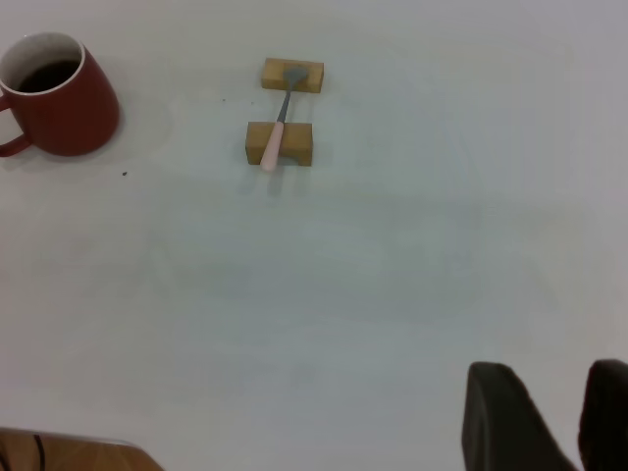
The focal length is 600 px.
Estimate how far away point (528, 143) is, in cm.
58.1
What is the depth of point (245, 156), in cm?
57.8
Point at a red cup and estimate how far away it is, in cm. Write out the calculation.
Pixel: (71, 118)
Edge pixels: (59, 33), (59, 154)
Size in pixels = 154 - 33 = 121 px
True size ≈ 10.8 cm
Distance = focal length · true size / size in pixels = 600 · 10.8 / 121 = 53.6 cm
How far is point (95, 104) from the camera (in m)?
0.548
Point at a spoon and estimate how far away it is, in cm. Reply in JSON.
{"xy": [292, 76], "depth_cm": 61.3}
